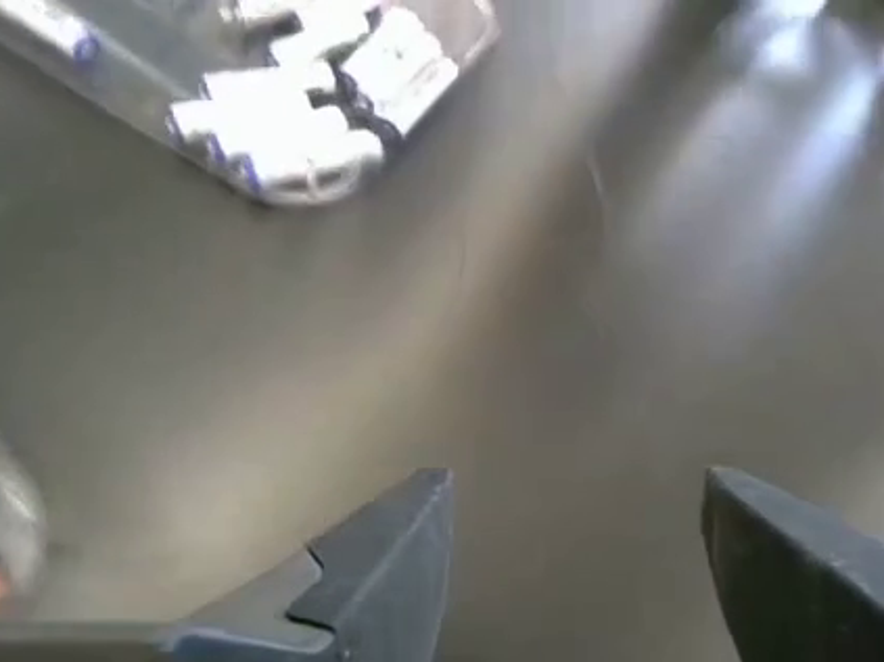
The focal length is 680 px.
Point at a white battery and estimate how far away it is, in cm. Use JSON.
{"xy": [249, 134], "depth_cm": 21.0}
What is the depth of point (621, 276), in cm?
24.4
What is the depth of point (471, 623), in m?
0.18
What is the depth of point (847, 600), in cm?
6.6
